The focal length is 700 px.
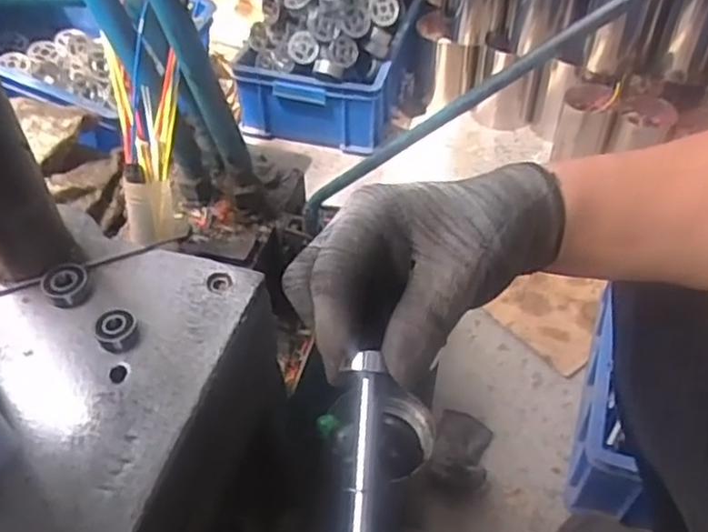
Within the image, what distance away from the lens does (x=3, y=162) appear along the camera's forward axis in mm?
481

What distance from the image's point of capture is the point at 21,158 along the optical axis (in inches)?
19.31

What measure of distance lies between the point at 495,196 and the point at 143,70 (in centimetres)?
37.7

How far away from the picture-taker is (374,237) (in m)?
0.335

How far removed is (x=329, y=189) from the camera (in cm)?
63.7

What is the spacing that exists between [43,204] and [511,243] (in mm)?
353

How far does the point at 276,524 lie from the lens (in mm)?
701

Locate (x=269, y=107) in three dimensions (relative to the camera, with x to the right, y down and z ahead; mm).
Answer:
(-164, -298, 1350)

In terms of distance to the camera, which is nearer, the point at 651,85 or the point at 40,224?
the point at 40,224

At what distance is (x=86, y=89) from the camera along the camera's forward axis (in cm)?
102.7

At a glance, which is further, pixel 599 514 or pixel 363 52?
pixel 363 52

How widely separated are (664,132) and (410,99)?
0.491 meters

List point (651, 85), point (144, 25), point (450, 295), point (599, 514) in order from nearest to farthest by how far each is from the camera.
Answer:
point (450, 295) < point (144, 25) < point (599, 514) < point (651, 85)

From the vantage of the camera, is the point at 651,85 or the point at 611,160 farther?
the point at 651,85

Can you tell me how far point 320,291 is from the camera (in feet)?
1.081

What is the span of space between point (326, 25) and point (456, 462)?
2.575 ft

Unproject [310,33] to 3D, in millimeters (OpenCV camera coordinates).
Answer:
(-79, -402, 1252)

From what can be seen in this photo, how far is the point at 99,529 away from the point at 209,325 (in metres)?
0.159

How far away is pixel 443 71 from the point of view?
137.3 centimetres

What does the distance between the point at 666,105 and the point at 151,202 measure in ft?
3.145

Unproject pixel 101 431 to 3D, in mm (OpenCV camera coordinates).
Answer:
(-163, 107, 432)

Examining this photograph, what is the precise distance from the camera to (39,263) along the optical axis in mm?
518

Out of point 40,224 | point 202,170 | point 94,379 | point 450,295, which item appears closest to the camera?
point 450,295
